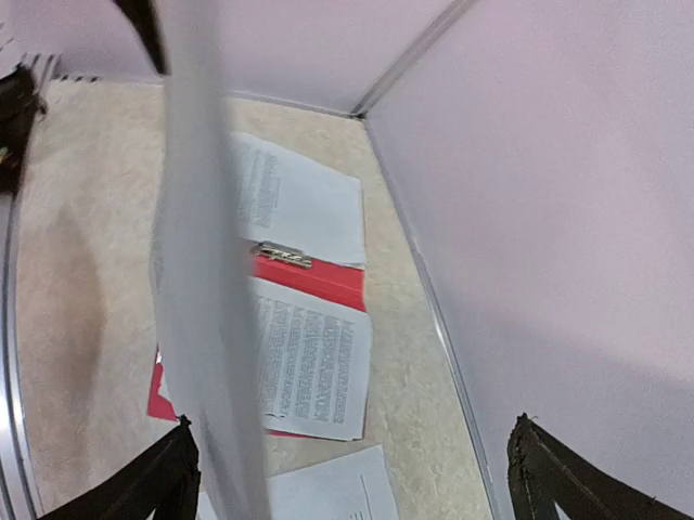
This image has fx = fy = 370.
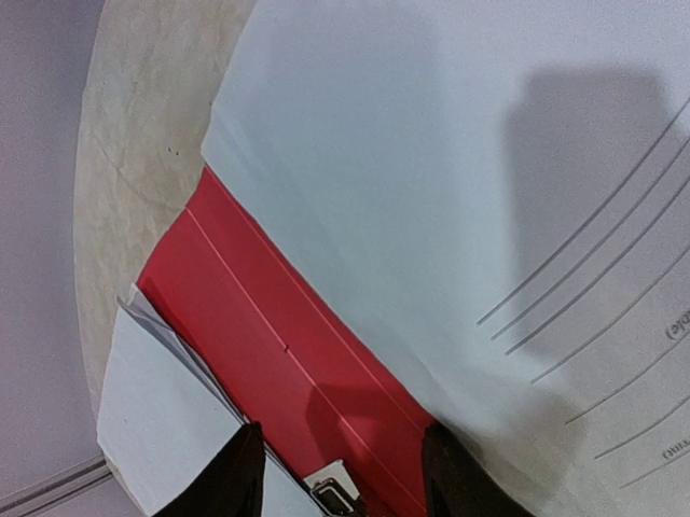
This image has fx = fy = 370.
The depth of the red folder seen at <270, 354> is 11.7 cm.
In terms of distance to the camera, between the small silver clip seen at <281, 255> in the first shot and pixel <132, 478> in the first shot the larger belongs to the small silver clip seen at <281, 255> in the first shot.
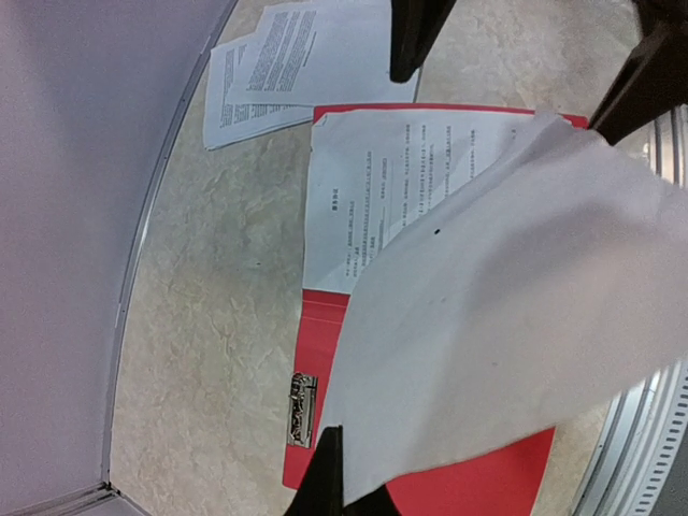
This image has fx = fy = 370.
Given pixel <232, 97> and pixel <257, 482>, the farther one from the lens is pixel <232, 97>.
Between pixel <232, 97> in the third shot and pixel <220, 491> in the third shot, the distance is 60.6 cm.
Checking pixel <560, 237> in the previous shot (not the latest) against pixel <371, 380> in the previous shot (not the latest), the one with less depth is pixel <560, 237> in the previous shot (not the latest).
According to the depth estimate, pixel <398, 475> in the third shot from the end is 52.6 cm from the camera.
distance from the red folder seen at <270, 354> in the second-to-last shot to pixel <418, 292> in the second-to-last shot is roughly 5.7 cm
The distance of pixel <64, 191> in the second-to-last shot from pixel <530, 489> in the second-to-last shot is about 35.1 cm.
